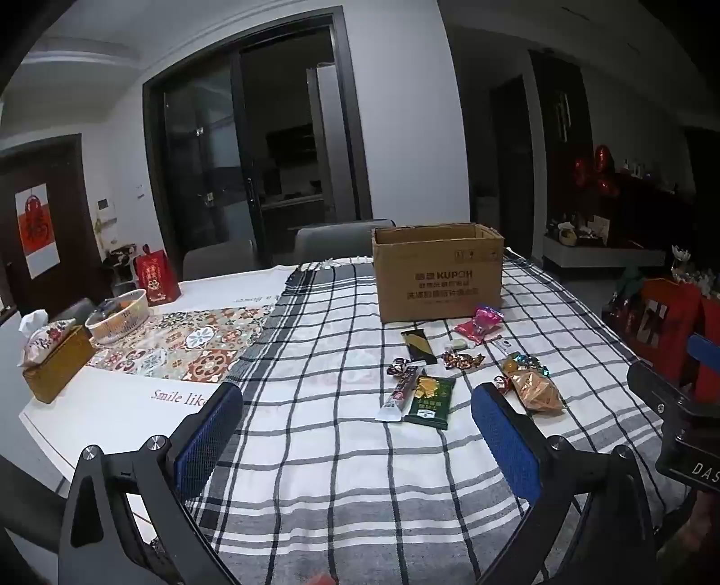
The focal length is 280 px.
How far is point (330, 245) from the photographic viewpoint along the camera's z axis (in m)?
0.956

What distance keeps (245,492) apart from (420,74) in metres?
1.848

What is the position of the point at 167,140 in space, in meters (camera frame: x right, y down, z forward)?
(-1.434, -1.255, 1.441)

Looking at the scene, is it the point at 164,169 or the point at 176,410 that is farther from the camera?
the point at 164,169

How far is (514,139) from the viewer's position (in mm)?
2387

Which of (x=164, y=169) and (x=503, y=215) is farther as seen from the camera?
(x=503, y=215)

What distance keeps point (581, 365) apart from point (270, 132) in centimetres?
407.2

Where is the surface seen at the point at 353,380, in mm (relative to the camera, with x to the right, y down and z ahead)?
(-5, 108, 391)

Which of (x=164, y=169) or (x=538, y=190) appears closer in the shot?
(x=164, y=169)

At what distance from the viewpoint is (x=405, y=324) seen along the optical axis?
50.9 cm

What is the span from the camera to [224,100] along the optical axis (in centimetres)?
132.9

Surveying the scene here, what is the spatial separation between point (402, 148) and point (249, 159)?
38.17 inches

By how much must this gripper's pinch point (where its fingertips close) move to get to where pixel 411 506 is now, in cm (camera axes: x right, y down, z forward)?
(5.3, 15.8, 8.0)

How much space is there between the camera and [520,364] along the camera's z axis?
35.4 cm

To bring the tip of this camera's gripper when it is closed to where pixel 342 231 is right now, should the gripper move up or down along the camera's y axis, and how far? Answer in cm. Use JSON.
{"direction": "up", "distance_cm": 30.0}

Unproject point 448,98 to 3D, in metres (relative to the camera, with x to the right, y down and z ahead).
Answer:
(0.529, -1.197, 1.203)

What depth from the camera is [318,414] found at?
34.0 cm

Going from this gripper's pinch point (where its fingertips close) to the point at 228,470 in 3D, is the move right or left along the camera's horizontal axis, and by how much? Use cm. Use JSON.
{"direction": "left", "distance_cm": 15.1}

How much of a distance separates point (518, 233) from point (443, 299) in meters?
3.104

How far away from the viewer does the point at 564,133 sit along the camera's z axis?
1653 mm

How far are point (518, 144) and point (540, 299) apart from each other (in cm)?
295.1

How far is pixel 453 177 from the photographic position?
142.8 centimetres

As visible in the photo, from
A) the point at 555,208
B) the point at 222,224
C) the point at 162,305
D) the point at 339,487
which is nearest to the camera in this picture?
the point at 339,487

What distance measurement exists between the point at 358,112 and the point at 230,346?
56.75 inches

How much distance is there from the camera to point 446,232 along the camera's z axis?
56.3 cm

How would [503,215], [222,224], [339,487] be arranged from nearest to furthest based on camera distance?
[339,487] → [222,224] → [503,215]

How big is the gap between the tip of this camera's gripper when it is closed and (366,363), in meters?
0.299
